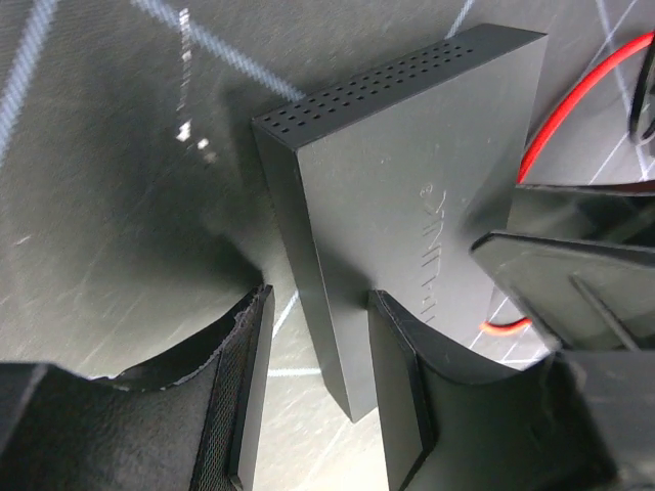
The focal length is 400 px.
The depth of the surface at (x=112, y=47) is 0.09 m.
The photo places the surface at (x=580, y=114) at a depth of 0.23 m.
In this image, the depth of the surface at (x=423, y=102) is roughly 0.11 m.
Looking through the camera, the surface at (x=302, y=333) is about 0.18 m away.
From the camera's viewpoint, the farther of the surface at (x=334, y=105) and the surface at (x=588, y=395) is the surface at (x=334, y=105).
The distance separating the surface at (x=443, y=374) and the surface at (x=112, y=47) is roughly 0.09 m.
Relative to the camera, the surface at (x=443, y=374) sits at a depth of 0.07 m.
